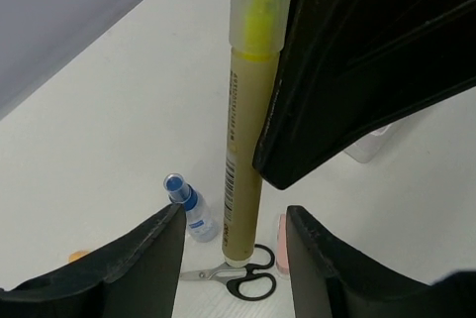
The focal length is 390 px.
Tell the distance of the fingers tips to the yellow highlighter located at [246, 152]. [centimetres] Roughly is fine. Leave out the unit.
5
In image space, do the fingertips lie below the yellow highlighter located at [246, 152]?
yes
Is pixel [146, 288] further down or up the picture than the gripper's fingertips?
down
